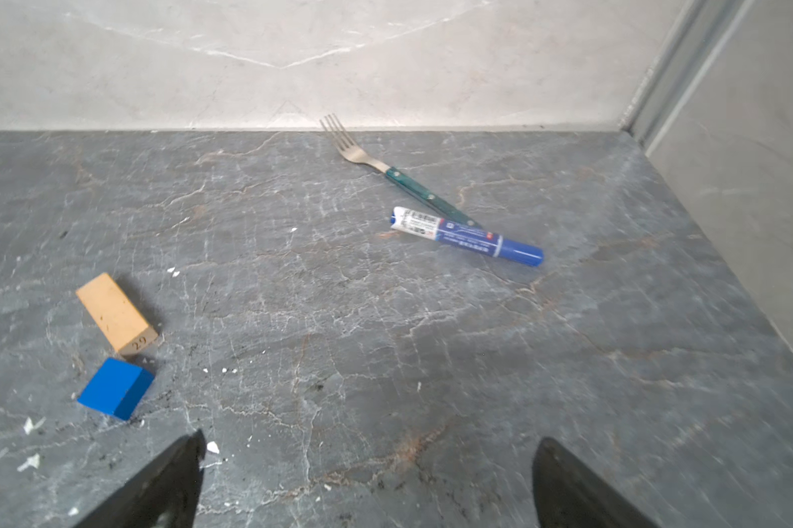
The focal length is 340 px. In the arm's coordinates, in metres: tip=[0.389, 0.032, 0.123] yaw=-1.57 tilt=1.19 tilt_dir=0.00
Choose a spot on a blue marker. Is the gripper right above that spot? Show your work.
Blue marker: at (467, 234)
Going straight down, the gripper lands at: (369, 515)
Offset right in the picture ~ 0.086 m
Offset up in the picture ~ 0.180 m
Picture right, in the arm's axes = (cos(yaw), sin(yaw)) = (cos(-1.57), sin(-1.57)) = (0.001, -1.000)
Picture up, in the arm's axes = (-sin(yaw), cos(yaw)) = (1.000, 0.001)
Move = offset right * picture right + offset up * picture up = 0.086 * (0.001, -1.000) + 0.180 * (1.000, 0.001) = (0.180, -0.086) m
Target = tip + move = (0.389, 0.032) + (0.180, -0.086) = (0.569, -0.054) m
Length of the move = sqrt(0.180**2 + (-0.086)**2) = 0.199 m
Lined up (within 0.02 m)? 0.199 >= 0.02, so no
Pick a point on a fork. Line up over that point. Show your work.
Fork: at (377, 164)
Going straight down, the gripper lands at: (369, 515)
Offset right in the picture ~ 0.012 m
Offset up in the picture ~ 0.293 m
Picture right, in the arm's axes = (cos(yaw), sin(yaw)) = (cos(-1.57), sin(-1.57)) = (0.001, -1.000)
Picture up, in the arm's axes = (-sin(yaw), cos(yaw)) = (1.000, 0.001)
Move = offset right * picture right + offset up * picture up = 0.012 * (0.001, -1.000) + 0.293 * (1.000, 0.001) = (0.293, -0.012) m
Target = tip + move = (0.389, 0.032) + (0.293, -0.012) = (0.682, 0.020) m
Length of the move = sqrt(0.293**2 + (-0.012)**2) = 0.293 m
Lined up already (within 0.02 m)? 0.293 >= 0.02, so no
